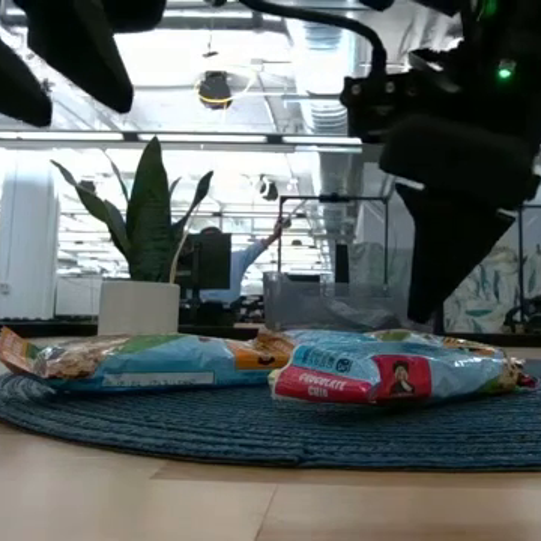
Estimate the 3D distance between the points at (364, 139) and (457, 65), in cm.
7.4
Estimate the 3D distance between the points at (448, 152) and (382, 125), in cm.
8.6
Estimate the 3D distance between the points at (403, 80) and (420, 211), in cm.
6.8
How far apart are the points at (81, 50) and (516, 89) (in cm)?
19.2
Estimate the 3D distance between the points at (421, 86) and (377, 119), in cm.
2.8
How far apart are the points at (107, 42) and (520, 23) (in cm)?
18.5
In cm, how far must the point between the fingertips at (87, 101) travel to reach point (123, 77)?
1.6
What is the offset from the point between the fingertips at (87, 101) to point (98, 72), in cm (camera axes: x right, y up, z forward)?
-0.2, 1.4, 1.2
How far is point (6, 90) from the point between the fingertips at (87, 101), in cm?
2.3
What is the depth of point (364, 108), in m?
0.25
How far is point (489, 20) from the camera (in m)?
0.24
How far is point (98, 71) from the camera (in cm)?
17.6
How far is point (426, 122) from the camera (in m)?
0.20
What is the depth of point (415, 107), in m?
0.26
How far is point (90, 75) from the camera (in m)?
0.18
